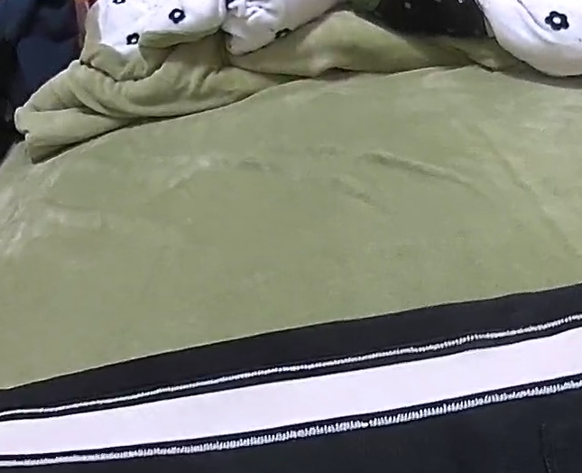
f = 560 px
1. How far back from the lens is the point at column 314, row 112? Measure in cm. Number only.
64.9
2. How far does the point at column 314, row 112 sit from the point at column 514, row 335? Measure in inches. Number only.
17.0
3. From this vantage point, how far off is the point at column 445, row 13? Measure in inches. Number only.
25.1
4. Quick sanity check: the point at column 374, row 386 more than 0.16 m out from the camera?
yes
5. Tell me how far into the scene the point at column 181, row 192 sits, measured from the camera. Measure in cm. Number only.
57.8
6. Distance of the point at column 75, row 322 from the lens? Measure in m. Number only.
0.444
